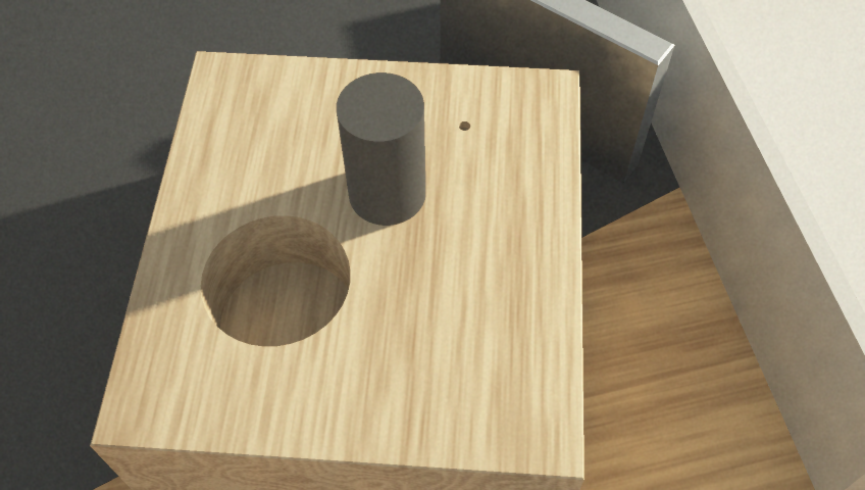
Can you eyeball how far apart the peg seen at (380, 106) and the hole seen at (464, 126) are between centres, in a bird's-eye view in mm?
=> 37
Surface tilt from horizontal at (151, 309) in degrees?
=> 0
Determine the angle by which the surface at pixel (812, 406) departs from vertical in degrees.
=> 0
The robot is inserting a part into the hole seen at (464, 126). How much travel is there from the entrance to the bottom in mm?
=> 3
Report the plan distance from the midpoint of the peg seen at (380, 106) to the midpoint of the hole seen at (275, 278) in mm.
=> 46
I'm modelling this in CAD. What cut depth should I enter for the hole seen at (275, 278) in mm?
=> 30
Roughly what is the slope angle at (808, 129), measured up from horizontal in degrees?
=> 0
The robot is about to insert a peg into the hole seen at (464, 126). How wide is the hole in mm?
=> 4
